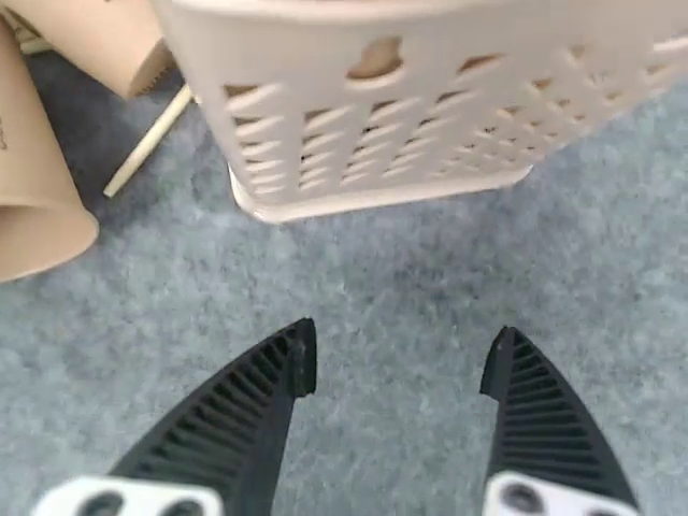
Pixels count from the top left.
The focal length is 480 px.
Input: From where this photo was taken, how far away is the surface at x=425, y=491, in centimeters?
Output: In camera coordinates, the surface at x=425, y=491 has a depth of 21.0 cm.
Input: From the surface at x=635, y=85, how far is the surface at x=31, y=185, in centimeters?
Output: Measured in 3D, the distance from the surface at x=635, y=85 to the surface at x=31, y=185 is 18.3 cm.
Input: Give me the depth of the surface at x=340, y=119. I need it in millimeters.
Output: Measured from the camera, the surface at x=340, y=119 is 117 mm away.
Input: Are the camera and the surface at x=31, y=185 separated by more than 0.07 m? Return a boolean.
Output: true
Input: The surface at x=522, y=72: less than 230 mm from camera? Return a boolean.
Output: true
